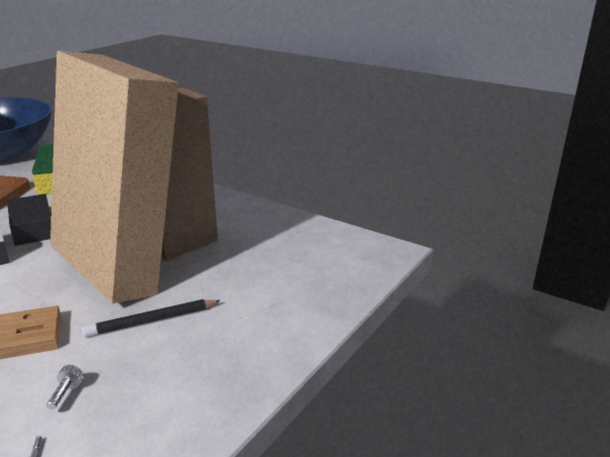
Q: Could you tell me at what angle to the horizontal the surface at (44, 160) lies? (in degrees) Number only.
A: 0
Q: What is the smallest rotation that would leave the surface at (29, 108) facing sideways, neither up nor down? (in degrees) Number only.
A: 24
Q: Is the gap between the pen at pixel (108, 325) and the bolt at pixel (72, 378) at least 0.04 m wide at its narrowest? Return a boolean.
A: true
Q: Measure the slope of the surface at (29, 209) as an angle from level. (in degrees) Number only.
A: 0
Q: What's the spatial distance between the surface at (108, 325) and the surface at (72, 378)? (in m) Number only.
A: 0.07
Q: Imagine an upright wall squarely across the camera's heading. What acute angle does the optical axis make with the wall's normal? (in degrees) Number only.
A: 28
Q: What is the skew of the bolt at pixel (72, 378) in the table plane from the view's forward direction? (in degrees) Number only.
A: 7
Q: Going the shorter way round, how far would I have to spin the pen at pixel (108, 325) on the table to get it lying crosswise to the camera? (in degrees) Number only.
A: 23
